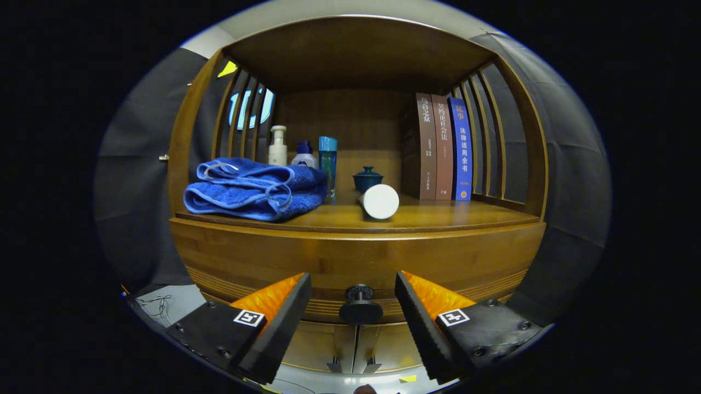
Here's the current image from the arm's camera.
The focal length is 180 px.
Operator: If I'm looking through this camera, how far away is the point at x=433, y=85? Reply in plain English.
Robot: Roughly 37.7 cm from the viewpoint.
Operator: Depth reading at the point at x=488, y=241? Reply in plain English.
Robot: Somewhere near 15.4 cm.
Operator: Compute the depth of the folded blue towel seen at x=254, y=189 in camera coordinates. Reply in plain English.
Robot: 17.6 cm from the camera.
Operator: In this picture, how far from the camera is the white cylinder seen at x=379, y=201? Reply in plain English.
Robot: Estimated at 18.6 cm.
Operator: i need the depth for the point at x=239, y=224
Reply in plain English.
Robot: Its depth is about 15.9 cm.
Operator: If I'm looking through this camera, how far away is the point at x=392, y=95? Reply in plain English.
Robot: Maybe 45.5 cm.
